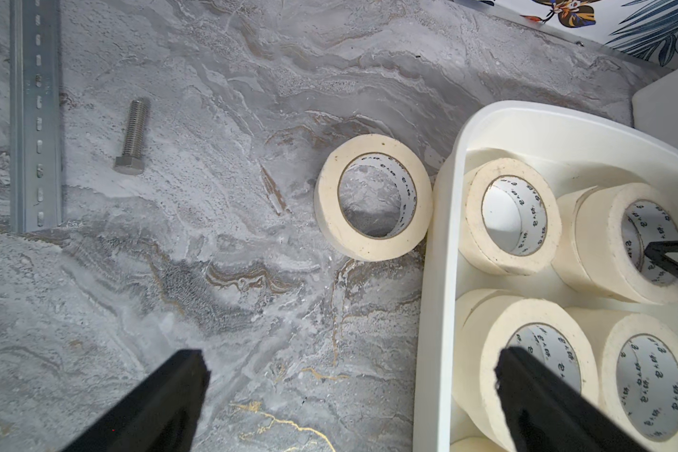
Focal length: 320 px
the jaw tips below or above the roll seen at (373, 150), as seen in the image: below
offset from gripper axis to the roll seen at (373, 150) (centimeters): right by 2.1; down by 2.3
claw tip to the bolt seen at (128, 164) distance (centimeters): 26.9
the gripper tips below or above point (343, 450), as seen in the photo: above
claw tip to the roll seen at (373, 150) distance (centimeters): 23.7
